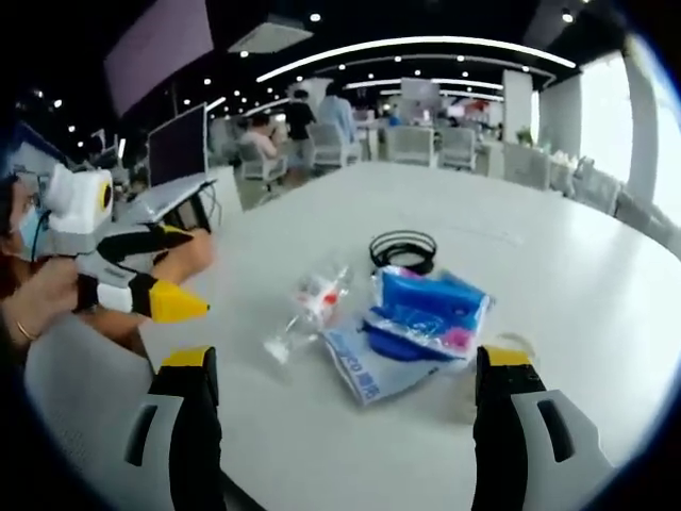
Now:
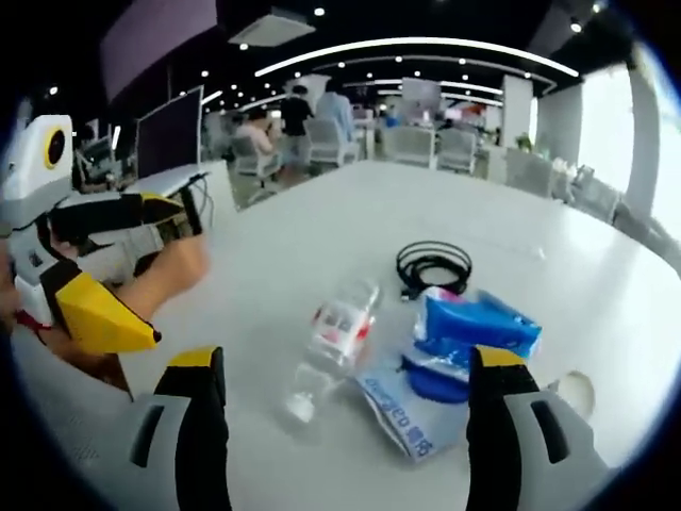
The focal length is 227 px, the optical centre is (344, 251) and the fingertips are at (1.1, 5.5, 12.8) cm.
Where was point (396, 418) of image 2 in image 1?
[349, 364]
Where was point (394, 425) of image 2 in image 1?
[347, 369]
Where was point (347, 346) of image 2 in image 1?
[316, 307]
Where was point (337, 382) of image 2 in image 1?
[310, 337]
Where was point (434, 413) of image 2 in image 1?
[386, 366]
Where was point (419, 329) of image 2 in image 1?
[377, 298]
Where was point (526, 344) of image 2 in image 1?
[472, 312]
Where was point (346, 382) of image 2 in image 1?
[317, 337]
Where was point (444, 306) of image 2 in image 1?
[399, 280]
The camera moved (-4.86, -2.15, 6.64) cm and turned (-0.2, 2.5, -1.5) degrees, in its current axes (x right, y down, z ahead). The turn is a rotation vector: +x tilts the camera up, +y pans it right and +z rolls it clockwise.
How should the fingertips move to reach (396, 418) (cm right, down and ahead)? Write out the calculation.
In image 1: (349, 364)
Lens distortion: too large to triangulate
Estimated depth ≈ 14.1 cm
Right of the camera ≈ 4.1 cm
Down from the camera ≈ 13.4 cm
Offset = (right, down, depth) - fingertips = (4.1, 13.4, 14.1) - (1.1, 5.5, 12.8) = (3.0, 7.9, 1.3) cm
Between the fingers? no
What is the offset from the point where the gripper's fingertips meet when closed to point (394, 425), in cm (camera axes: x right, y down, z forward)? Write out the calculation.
In image 1: (347, 369)
Lens distortion: too large to triangulate
Estimated depth ≈ 13.6 cm
Right of the camera ≈ 3.9 cm
Down from the camera ≈ 13.7 cm
Offset = (right, down, depth) - fingertips = (3.9, 13.7, 13.6) - (1.1, 5.5, 12.8) = (2.8, 8.2, 0.8) cm
Between the fingers? no
